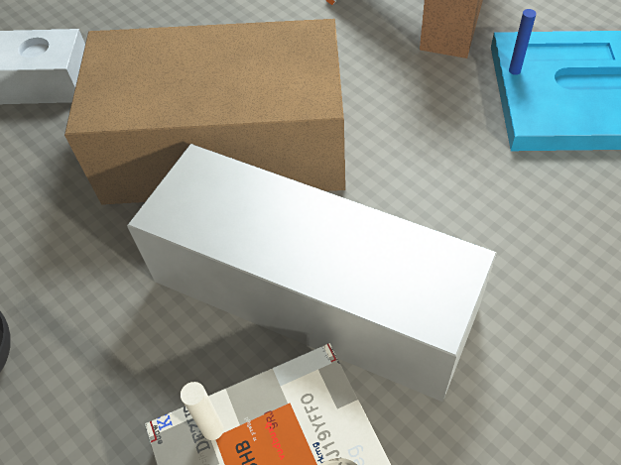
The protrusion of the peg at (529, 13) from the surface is 5 centimeters.
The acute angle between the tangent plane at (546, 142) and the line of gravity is 0°.
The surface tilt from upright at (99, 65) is 90°.
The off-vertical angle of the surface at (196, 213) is 90°.
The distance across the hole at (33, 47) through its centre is 2 centimeters.
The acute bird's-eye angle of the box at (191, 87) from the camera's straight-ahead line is 87°.
